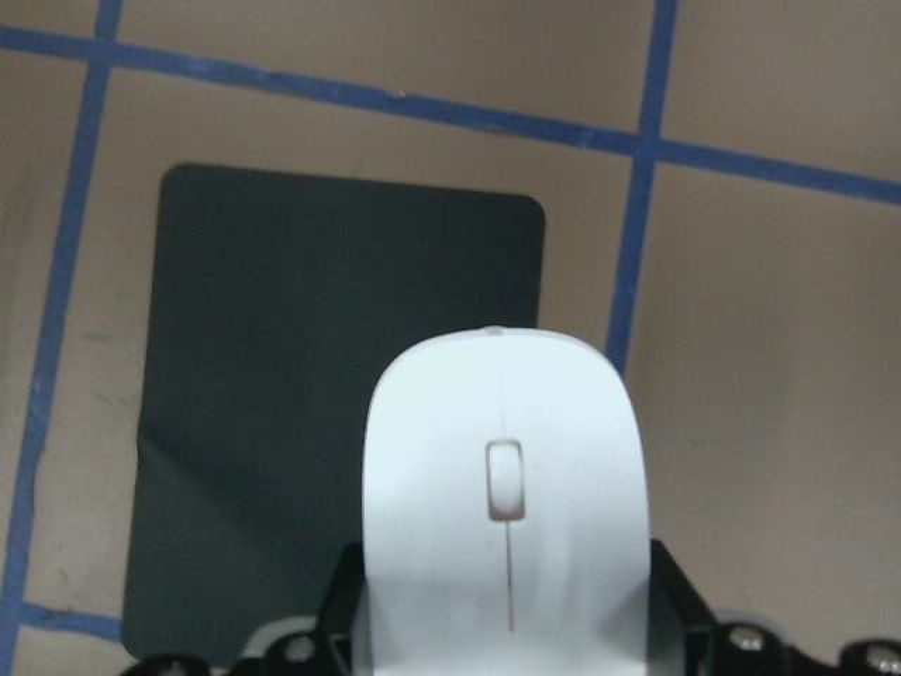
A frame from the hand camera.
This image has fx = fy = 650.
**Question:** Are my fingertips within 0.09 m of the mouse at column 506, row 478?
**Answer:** Yes

